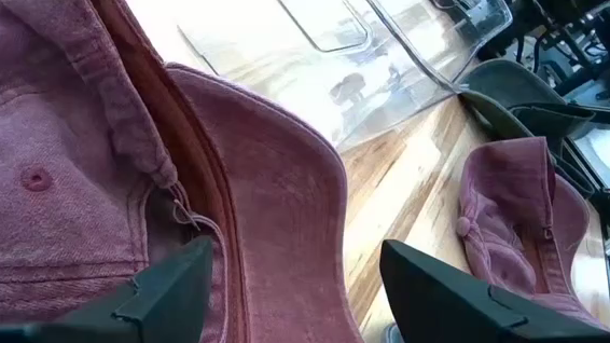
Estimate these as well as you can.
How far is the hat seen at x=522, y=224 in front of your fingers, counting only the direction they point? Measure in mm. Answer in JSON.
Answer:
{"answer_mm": 241}
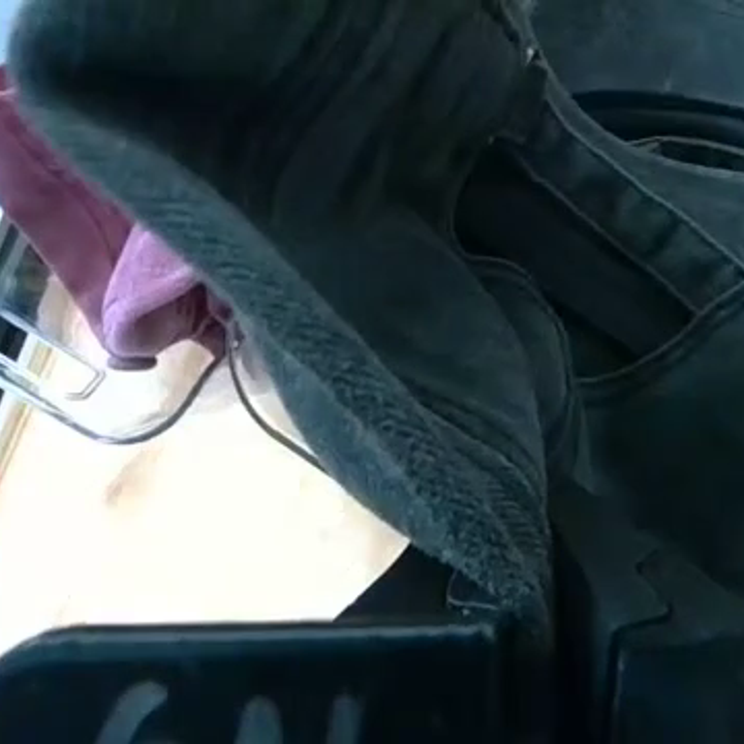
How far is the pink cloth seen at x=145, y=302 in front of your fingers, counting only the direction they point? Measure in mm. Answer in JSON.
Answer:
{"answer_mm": 99}
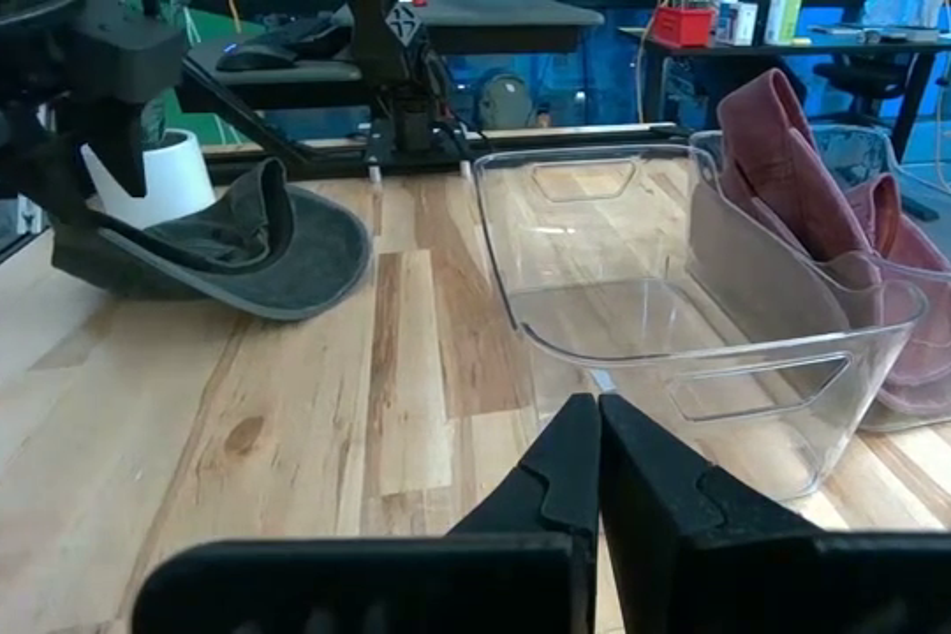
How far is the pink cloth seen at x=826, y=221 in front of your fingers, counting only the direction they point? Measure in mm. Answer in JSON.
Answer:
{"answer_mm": 206}
